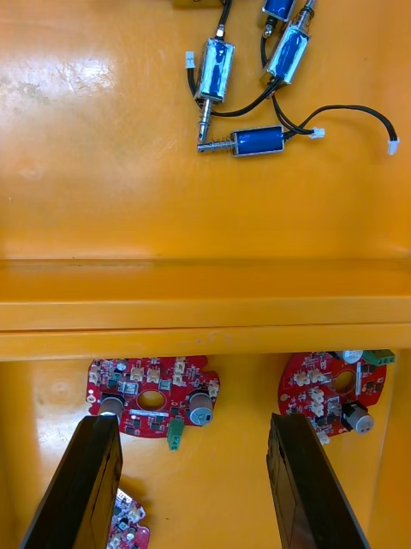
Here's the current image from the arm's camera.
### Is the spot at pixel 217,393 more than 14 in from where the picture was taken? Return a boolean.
False

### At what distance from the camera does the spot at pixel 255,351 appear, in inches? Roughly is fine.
7 in

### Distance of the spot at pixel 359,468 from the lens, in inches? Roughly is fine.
11 in

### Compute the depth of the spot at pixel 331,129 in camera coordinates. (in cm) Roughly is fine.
21 cm

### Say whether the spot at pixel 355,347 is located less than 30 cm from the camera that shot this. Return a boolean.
True

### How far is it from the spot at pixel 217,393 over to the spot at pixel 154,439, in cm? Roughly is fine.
6 cm

